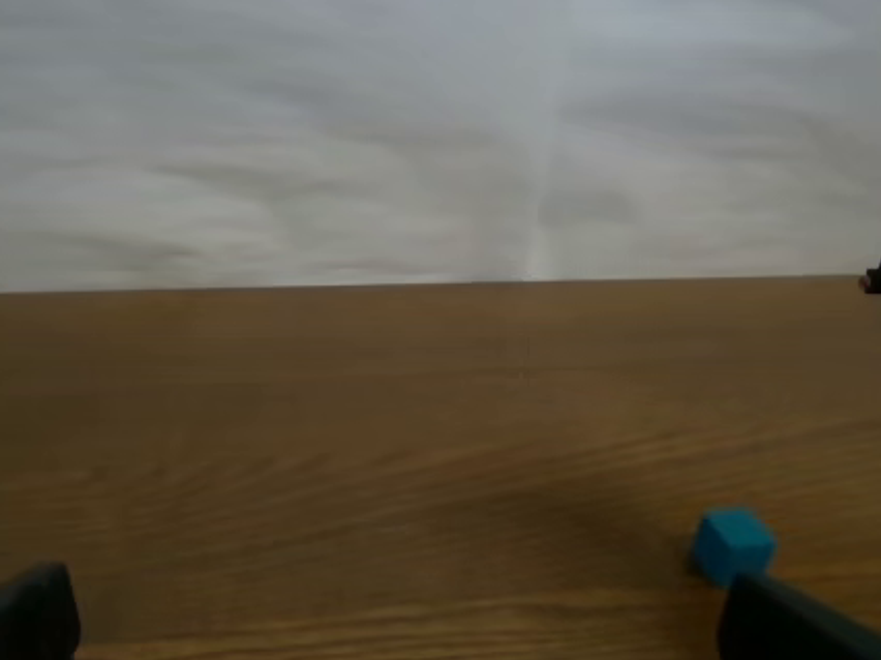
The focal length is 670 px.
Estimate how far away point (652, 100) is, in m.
0.606
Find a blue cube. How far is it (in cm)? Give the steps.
Location: (733, 549)
Edge pixels: (703, 570), (757, 522)
Apparent span = √((757 - 703)² + (570 - 522)²) = 72 px
Actual span ≈ 3.7 cm
Depth = focal length · actual span / apparent span = 670 · 3.7 / 72 = 34.4 cm
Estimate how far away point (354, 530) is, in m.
0.362
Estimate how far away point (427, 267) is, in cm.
65.6
